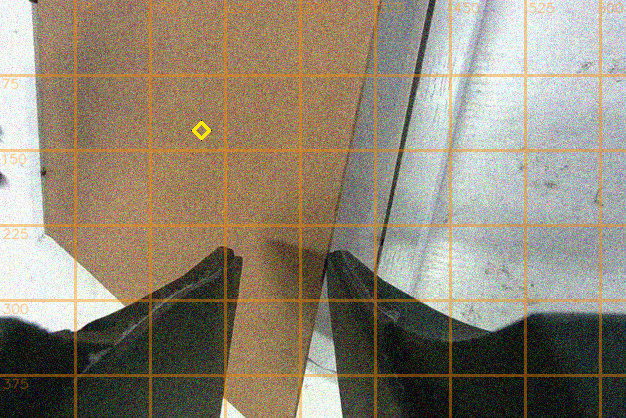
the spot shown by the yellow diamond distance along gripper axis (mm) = 71
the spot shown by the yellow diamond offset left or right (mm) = 41 to the left
